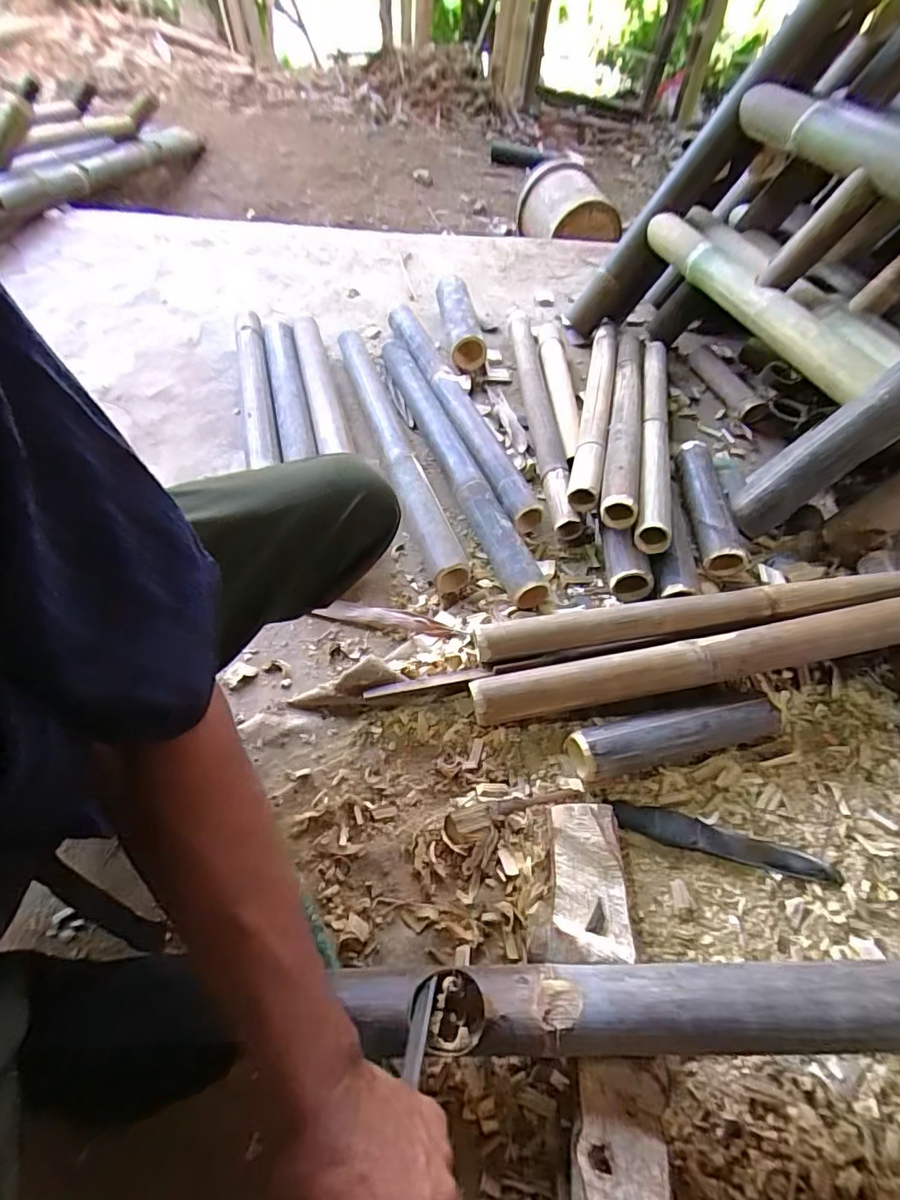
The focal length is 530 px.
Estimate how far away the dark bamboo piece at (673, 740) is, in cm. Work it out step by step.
Edge pixels: (568, 758), (779, 714)
True size ~ 25.3 cm
Apparent size = sqrt((779 - 568)**2 + (758 - 714)**2) = 216 px
Distance from the camera = focal length * true size / apparent size = 530 * 25.3 / 216 = 62.1 cm
